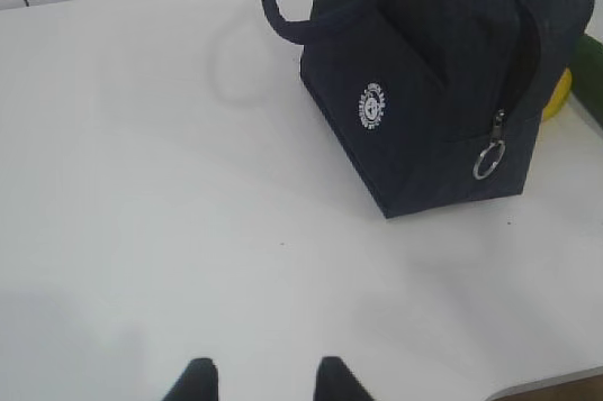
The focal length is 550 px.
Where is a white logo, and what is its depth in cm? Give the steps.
Location: (371, 107)
Endpoints: (372, 83), (372, 128)
Apparent size = 128 - 83 = 45 px
Physical size: about 3.5 cm
Distance from the camera = focal length * physical size / apparent size = 550 * 3.5 / 45 = 42.8 cm
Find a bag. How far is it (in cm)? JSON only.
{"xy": [431, 90], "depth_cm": 38.5}
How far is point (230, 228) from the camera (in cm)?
46.9
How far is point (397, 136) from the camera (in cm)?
42.8
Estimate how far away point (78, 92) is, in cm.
59.2
